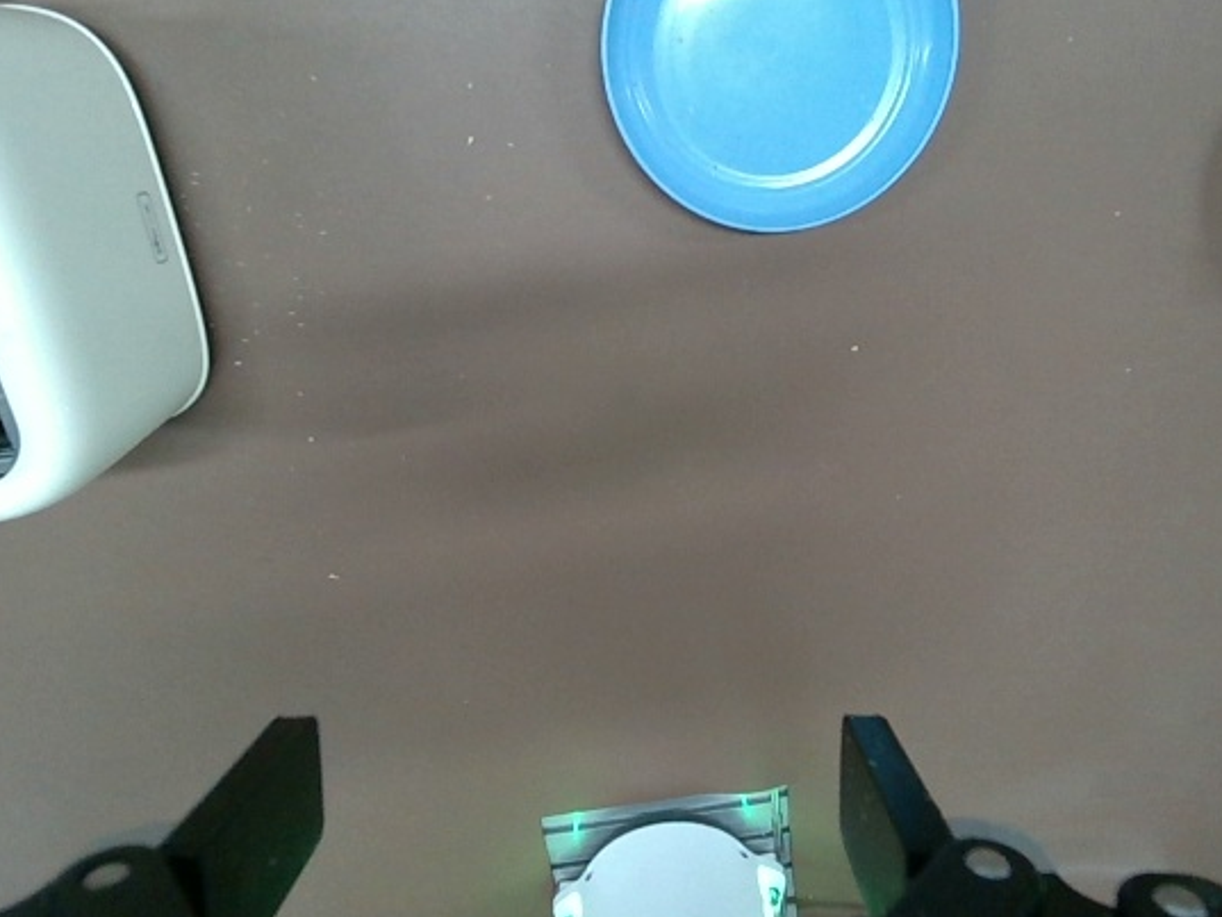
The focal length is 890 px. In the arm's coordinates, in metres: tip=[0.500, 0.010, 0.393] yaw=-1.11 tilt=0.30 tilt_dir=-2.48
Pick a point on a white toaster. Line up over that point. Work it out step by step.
White toaster: pixel (53, 317)
Spot straight below the gripper: (581, 260)
Error right in the picture ≈ -0.225 m
Error up in the picture ≈ 0.017 m (measured in the arm's xy plane; from this camera angle, the point appears below the landing spot)
Picture right, in the arm's axes = (cos(yaw), sin(yaw)) = (cos(-1.11), sin(-1.11)) = (0.445, -0.896)
Picture up, in the arm's axes = (-sin(yaw), cos(yaw)) = (0.896, 0.445)
Move = error right × picture right + error up × picture up = -0.225 × (0.445, -0.896) + 0.017 × (0.896, 0.445) = (-0.085, 0.209) m
Goal = tip + move = (0.500, 0.010) + (-0.085, 0.209) = (0.415, 0.219) m
Length of the move = √((-0.085)² + 0.209²) = 0.226 m
Lined up before the move (within 0.02 m)? 0.226 ≥ 0.02, so no
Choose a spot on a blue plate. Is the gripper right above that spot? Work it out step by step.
Blue plate: pixel (781, 28)
Spot straight below the gripper: (581, 260)
Error right in the picture ≈ 0.117 m
Error up in the picture ≈ 0.128 m
Picture right, in the arm's axes = (cos(yaw), sin(yaw)) = (cos(-1.11), sin(-1.11)) = (0.445, -0.896)
Picture up, in the arm's axes = (-sin(yaw), cos(yaw)) = (0.896, 0.445)
Move = error right × picture right + error up × picture up = 0.117 × (0.445, -0.896) + 0.128 × (0.896, 0.445) = (0.167, -0.048) m
Goal = tip + move = (0.500, 0.010) + (0.167, -0.048) = (0.667, -0.038) m
Length of the move = √(0.167² + (-0.048)²) = 0.174 m
Lined up (within 0.02 m)? 0.174 ≥ 0.02, so no
